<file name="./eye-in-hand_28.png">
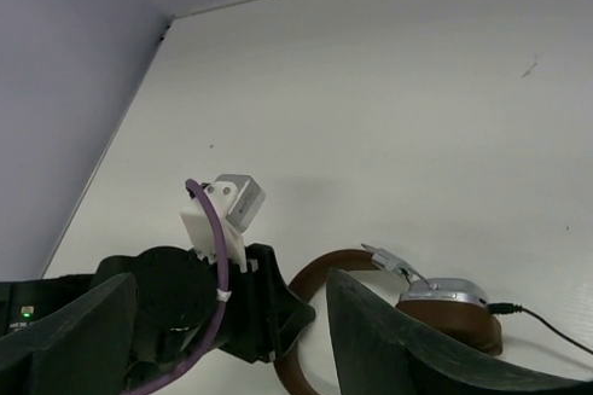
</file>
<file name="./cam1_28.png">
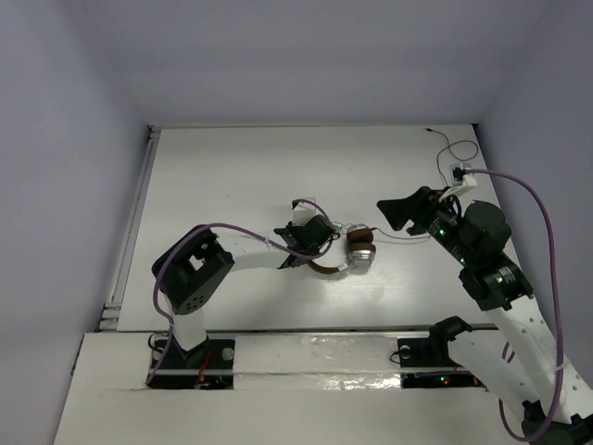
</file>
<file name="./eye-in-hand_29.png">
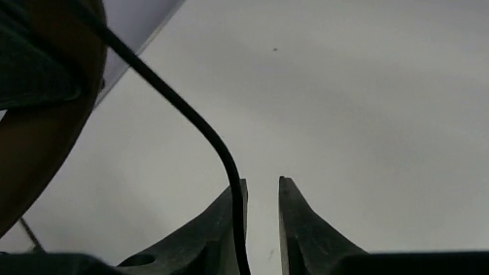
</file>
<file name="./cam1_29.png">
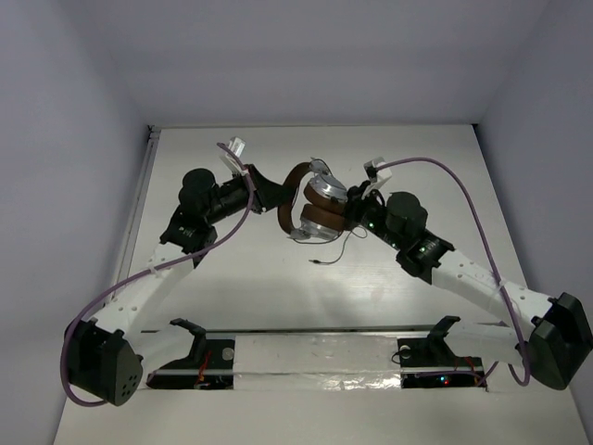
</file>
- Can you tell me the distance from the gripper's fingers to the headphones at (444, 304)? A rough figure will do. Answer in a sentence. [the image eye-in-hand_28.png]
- The fingertips are 24 cm from the headphones at (444, 304).
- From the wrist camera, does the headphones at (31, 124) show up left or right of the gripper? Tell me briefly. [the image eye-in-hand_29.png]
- My answer: left.
